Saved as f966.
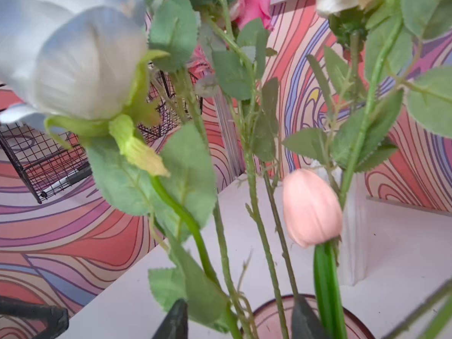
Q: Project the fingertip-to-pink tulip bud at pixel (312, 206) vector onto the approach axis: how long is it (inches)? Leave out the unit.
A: 2.3
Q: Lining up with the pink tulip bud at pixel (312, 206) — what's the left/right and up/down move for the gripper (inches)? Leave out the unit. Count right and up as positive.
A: (+1.8, +0.1)
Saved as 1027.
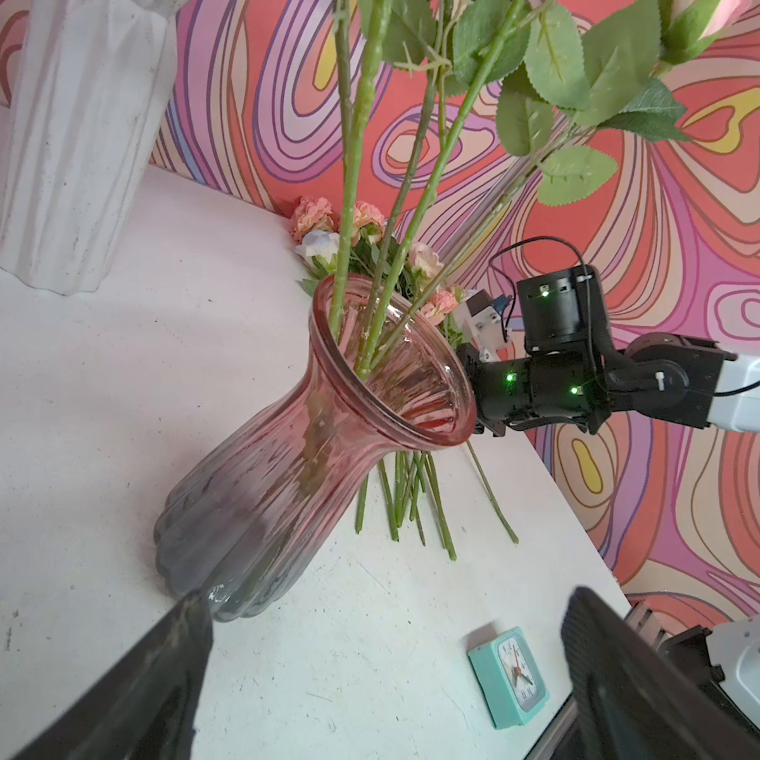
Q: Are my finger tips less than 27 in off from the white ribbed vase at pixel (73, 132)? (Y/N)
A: Y
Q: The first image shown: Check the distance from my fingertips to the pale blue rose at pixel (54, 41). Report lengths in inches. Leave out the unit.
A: 4.2
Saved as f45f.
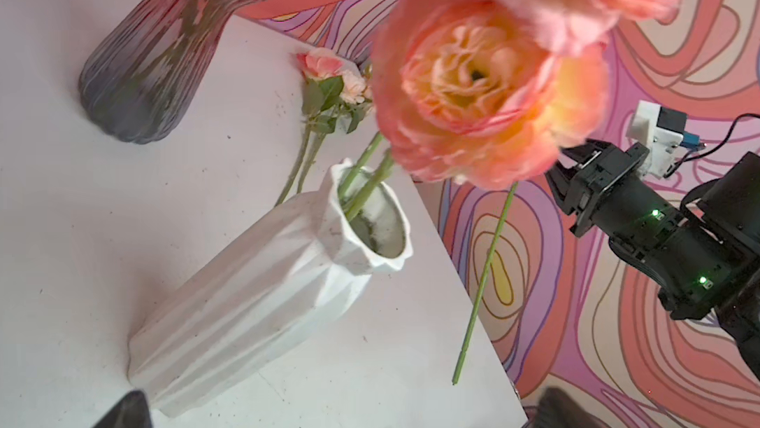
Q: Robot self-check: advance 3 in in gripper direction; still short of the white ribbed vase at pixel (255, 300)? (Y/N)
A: Y
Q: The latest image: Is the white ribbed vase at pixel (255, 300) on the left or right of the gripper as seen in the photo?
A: left
